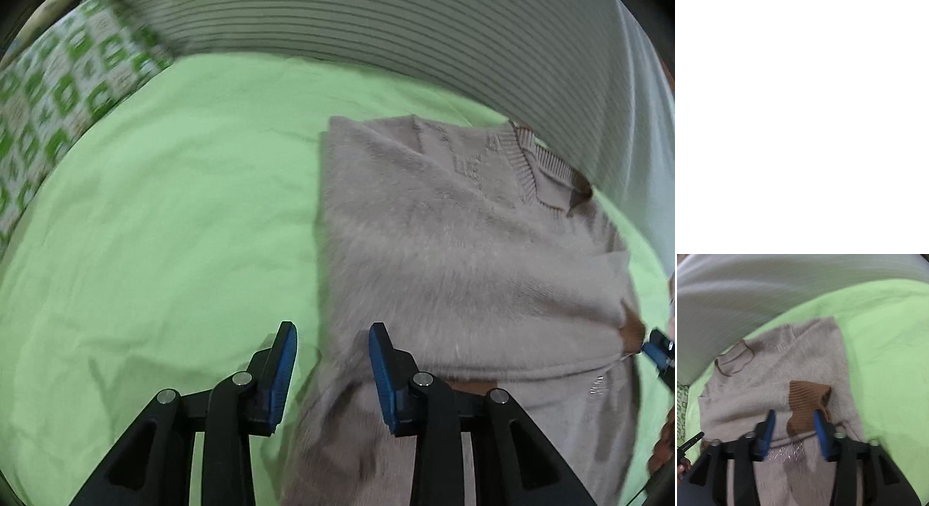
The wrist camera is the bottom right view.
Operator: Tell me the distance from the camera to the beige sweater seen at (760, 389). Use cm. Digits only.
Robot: 19.8
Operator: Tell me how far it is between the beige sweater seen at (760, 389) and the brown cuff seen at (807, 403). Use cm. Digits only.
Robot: 9.2
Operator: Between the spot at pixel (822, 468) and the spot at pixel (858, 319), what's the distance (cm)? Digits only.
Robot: 24.0
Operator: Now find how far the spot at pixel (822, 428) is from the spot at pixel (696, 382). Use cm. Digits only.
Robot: 56.4
